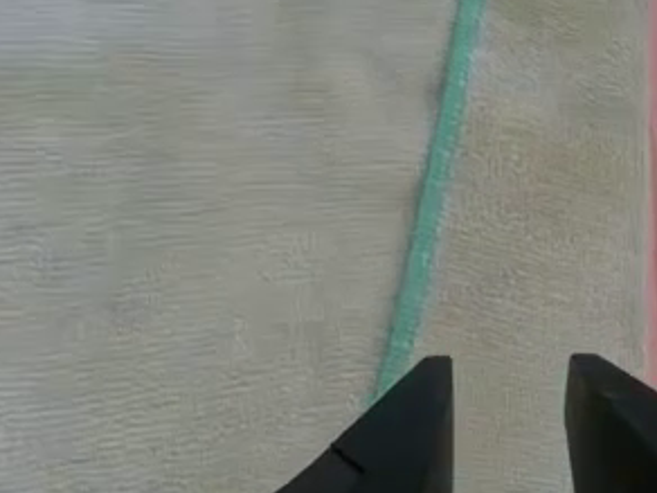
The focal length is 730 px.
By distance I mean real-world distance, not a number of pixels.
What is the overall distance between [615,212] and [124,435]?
158 millimetres

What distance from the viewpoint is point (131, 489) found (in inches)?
7.42

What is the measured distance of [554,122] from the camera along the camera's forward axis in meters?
0.224

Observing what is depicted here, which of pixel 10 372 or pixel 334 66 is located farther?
pixel 334 66

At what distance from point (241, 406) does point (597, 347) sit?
110 mm

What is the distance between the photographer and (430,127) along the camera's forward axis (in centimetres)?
21.5

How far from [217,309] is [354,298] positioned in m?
0.037

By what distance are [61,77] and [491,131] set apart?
0.119 metres

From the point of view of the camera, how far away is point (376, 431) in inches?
3.03

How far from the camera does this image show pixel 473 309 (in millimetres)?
212

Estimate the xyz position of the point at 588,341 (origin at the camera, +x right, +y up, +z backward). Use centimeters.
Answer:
(8.2, -3.0, -21.9)

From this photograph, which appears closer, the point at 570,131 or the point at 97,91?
the point at 97,91

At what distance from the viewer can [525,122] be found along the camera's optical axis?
221 millimetres

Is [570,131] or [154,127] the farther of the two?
[570,131]

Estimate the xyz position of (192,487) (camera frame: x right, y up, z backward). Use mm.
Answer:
(-34, -62, -191)

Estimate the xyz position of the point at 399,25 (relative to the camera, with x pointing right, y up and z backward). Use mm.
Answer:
(22, 65, -216)

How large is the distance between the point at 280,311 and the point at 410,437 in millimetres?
127

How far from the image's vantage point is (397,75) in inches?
8.43

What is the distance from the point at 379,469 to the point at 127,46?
0.525 feet

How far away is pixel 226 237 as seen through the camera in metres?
0.200

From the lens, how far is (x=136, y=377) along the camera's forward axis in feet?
0.629
